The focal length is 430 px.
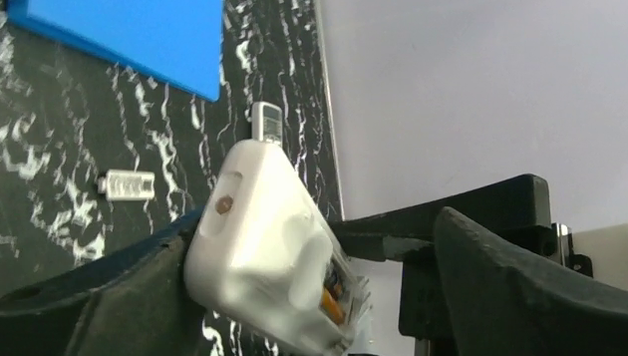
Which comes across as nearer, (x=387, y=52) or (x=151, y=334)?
(x=151, y=334)

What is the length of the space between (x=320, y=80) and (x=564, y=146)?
42.0 centimetres

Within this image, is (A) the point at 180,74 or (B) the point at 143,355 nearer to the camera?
(B) the point at 143,355

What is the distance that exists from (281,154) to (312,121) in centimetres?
60.3

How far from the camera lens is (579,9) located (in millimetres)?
630

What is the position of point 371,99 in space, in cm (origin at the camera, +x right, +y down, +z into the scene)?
(11.0, -15.1, 81.6)

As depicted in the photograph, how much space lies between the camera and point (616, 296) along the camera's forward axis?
0.072 meters

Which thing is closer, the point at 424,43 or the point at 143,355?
the point at 143,355

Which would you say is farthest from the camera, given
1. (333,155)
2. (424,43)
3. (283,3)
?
(333,155)

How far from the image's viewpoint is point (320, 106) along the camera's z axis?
752 mm

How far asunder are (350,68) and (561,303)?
0.793 m

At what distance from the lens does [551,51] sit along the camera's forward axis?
65.8cm

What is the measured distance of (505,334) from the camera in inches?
3.44

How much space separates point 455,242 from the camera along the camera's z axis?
0.399 feet

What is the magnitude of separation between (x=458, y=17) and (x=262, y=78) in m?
0.367

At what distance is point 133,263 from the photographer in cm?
9.5

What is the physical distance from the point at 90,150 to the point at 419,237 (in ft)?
0.962

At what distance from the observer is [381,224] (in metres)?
0.193

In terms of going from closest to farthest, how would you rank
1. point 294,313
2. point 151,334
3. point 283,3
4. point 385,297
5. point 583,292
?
point 583,292 < point 151,334 < point 294,313 < point 283,3 < point 385,297

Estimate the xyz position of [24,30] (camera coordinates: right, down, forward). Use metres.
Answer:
(-0.212, -0.108, 0.318)

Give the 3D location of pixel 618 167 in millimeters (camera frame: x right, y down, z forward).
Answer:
(474, -17, 644)

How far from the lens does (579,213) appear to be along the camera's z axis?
0.683 meters

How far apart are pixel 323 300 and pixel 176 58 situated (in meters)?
0.351
